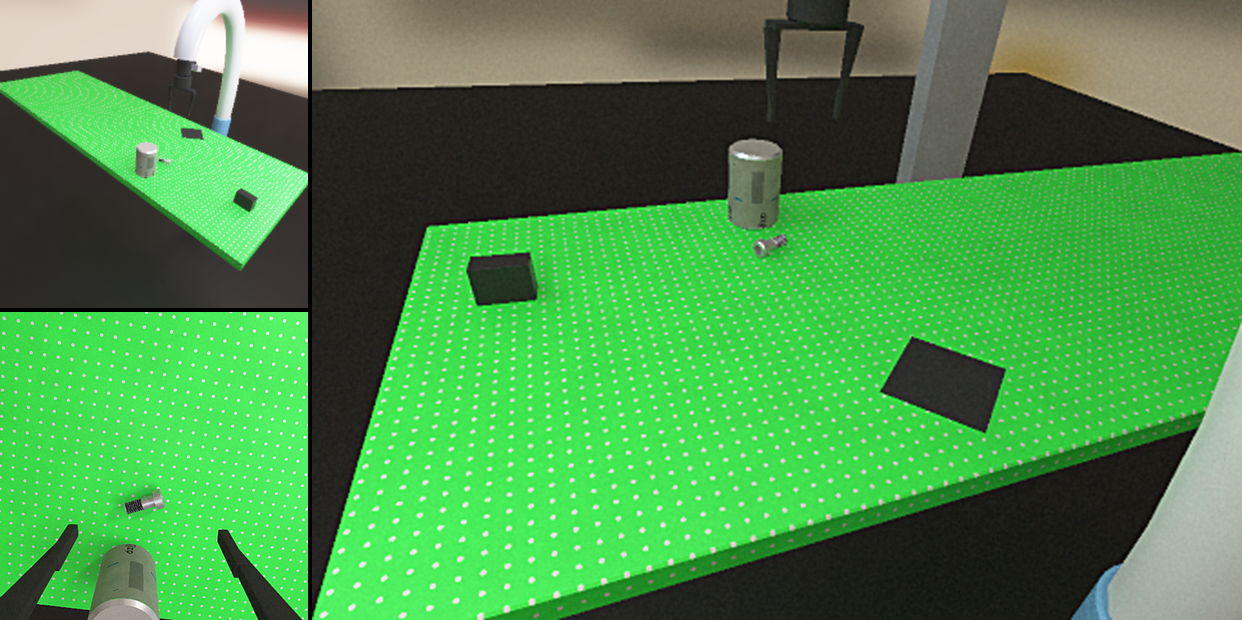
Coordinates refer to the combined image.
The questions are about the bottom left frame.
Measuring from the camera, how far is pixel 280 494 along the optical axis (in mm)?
359

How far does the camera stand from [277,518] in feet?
1.207

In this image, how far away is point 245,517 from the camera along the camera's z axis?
1.199ft

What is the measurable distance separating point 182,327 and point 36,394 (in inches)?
7.12

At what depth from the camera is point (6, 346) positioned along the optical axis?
301mm

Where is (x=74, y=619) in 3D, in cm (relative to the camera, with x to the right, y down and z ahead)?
(-42.1, 80.6, 143.6)

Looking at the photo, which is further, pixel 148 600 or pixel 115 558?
pixel 115 558

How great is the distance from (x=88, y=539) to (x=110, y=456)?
118 mm

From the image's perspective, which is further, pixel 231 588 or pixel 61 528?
pixel 231 588

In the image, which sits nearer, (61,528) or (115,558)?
(115,558)

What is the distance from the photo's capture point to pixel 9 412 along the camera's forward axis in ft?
1.047

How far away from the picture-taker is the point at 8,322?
296mm

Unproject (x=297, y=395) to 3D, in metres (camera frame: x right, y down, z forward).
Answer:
(0.169, -0.083, 0.329)

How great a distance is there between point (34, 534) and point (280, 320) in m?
0.393

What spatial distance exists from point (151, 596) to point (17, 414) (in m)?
0.255

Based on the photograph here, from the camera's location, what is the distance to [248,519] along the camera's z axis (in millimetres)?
366

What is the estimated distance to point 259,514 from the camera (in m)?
0.365
